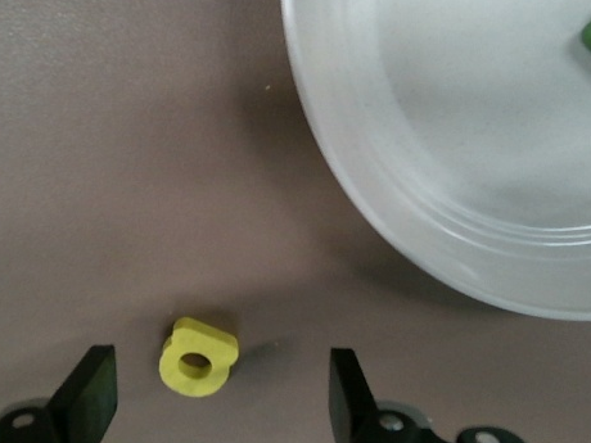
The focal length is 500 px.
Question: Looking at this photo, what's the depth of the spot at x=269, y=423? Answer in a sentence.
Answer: Its depth is about 19.1 centimetres.

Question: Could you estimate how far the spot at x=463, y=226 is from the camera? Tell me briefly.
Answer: Depth: 16.3 centimetres.

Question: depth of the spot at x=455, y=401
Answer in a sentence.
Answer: It's 19.6 centimetres away.

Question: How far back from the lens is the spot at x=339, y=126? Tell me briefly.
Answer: Approximately 13.7 centimetres.

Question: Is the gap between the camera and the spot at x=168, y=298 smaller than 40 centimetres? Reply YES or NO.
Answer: YES

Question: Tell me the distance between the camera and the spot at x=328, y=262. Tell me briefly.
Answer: Close to 17.3 centimetres.

